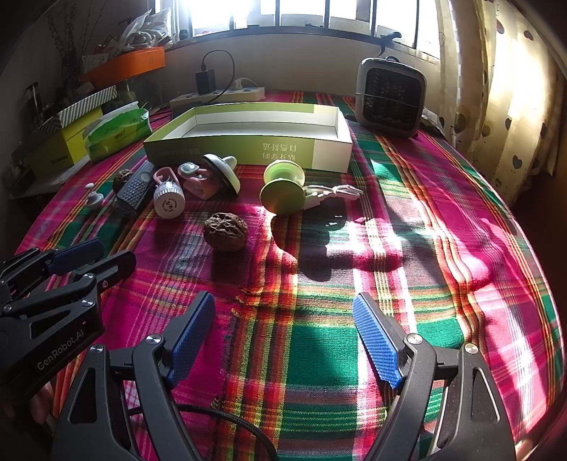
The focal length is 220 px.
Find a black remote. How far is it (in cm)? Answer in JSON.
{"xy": [128, 200], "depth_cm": 15.6}
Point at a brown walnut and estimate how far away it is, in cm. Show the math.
Pixel: (225, 231)
Edge pixels: (204, 230), (247, 233)
Apparent size = sqrt((247 - 204)**2 + (233 - 230)**2) = 43 px
Physical size ~ 2.7 cm
Depth = focal length * physical size / apparent size = 220 * 2.7 / 43 = 13.8 cm
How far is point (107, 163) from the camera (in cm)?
25.8
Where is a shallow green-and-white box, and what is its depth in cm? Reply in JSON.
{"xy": [314, 139], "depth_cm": 18.8}
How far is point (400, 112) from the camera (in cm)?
26.8
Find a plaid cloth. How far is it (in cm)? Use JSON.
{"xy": [439, 251], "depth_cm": 14.2}
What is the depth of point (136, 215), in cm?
17.1
